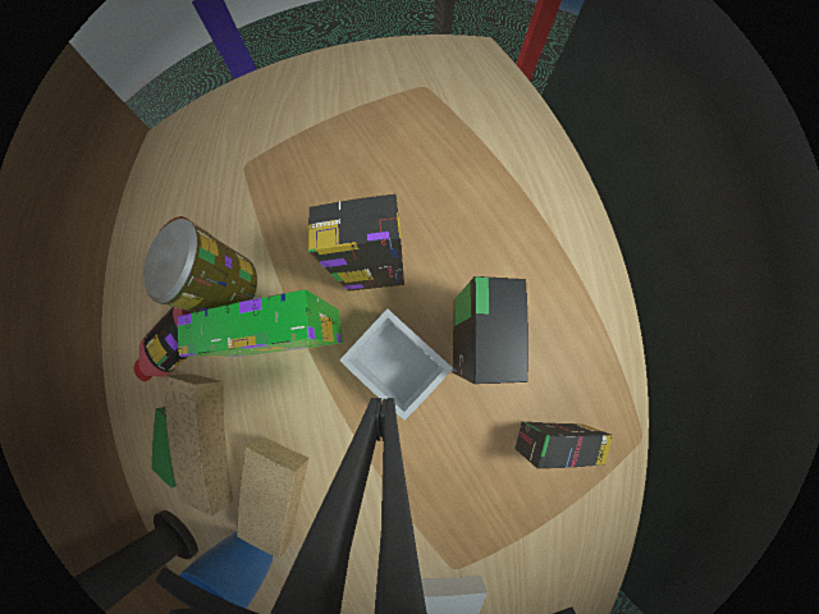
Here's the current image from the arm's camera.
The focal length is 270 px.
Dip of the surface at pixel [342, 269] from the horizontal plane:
90°
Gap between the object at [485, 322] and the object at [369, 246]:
0.05 meters
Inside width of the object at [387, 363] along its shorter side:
0.05 meters
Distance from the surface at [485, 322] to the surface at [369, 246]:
0.09 meters
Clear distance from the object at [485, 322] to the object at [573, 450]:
0.06 meters
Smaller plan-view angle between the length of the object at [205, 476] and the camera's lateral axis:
87°
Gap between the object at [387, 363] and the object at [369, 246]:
0.03 meters
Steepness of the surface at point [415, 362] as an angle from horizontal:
0°
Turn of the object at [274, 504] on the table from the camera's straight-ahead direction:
17°
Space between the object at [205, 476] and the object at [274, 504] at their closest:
0.03 meters
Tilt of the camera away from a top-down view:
9°
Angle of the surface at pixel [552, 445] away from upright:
89°
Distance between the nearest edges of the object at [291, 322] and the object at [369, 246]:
0.02 meters
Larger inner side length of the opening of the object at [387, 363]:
0.06 meters
